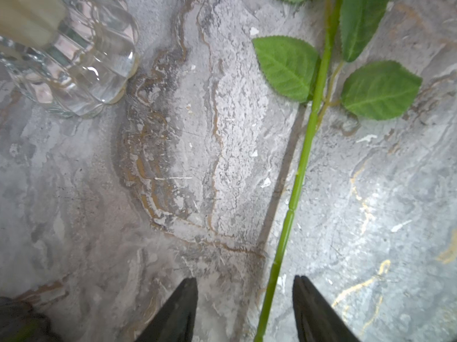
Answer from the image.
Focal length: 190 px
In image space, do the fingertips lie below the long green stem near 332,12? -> Yes.
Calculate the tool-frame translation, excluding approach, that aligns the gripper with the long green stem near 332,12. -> Shift 56 mm right and 120 mm up.
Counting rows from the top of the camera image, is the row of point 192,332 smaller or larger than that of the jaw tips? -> The row number is larger for point 192,332.
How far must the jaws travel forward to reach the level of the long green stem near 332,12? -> 92 mm or so.
